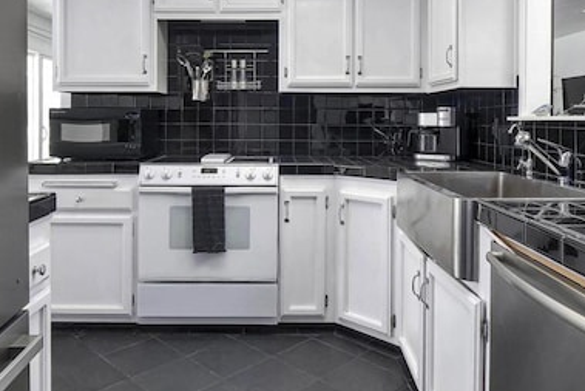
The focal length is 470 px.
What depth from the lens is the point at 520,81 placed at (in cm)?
220

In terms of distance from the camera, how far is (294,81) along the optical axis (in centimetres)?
274

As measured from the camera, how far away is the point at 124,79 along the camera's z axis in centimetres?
273

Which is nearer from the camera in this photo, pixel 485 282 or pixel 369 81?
pixel 485 282

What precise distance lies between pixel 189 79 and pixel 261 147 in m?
0.65

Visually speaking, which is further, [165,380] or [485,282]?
[165,380]

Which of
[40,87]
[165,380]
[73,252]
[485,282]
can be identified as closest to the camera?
[485,282]

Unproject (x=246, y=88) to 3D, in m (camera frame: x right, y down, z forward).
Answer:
(-0.30, -0.70, 3.02)

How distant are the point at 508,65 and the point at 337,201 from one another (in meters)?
1.09

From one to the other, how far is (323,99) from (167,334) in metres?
1.70

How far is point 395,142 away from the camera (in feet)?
10.2

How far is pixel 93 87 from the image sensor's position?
2739 mm

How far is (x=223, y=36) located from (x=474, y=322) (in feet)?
7.75

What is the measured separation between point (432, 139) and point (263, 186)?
0.99 m

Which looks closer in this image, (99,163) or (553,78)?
(553,78)

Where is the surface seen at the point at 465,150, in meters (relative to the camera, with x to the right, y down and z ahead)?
(1.00, -0.27, 2.76)

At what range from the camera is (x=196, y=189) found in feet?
8.25

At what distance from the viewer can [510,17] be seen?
2258mm

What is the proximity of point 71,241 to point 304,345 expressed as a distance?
1.36 meters

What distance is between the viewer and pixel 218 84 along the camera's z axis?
3025mm

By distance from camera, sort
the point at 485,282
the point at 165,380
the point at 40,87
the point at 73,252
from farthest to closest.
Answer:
the point at 40,87
the point at 73,252
the point at 165,380
the point at 485,282

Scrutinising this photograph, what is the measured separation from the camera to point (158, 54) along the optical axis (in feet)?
9.08

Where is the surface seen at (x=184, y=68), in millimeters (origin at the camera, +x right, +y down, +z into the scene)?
(-710, -834, 3030)
